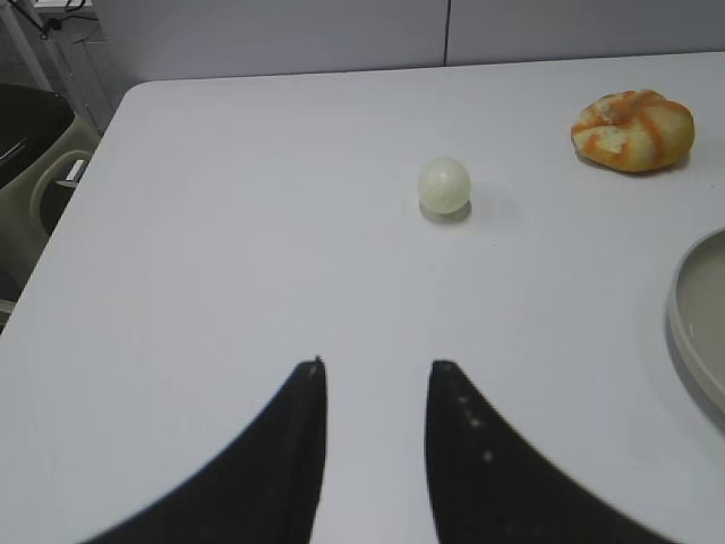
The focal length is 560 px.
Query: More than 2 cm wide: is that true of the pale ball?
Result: yes
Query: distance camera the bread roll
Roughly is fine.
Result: I'd estimate 48 cm.
